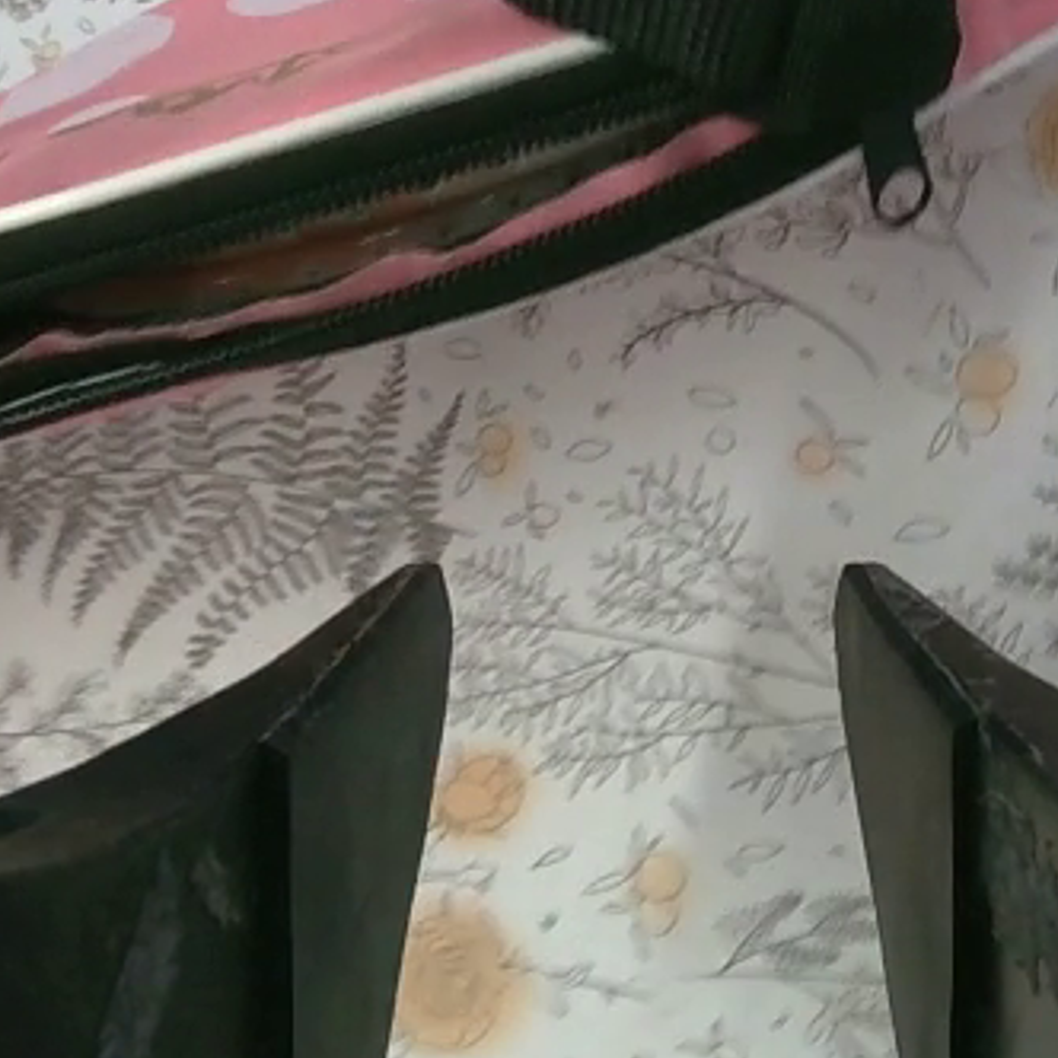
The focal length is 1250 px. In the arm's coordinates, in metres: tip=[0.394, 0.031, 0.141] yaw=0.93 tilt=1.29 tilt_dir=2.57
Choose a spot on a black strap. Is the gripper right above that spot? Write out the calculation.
Black strap: at (785, 7)
Spot straight below the gripper: (781, 762)
Error right in the picture ~ 0.025 m
Error up in the picture ~ 0.062 m
Picture right, in the arm's axes = (cos(yaw), sin(yaw)) = (cos(0.93), sin(0.93)) = (0.598, 0.802)
Picture up, in the arm's axes = (-sin(yaw), cos(yaw)) = (-0.802, 0.598)
Move = error right * picture right + error up * picture up = 0.025 * (0.598, 0.802) + 0.062 * (-0.802, 0.598) = (-0.035, 0.057) m
Target = tip + move = (0.394, 0.031) + (-0.035, 0.057) = (0.359, 0.088) m
Distance to move = sqrt((-0.035)**2 + 0.057**2) = 0.067 m
Lined up (within 0.02 m)? 0.067 >= 0.02, so no
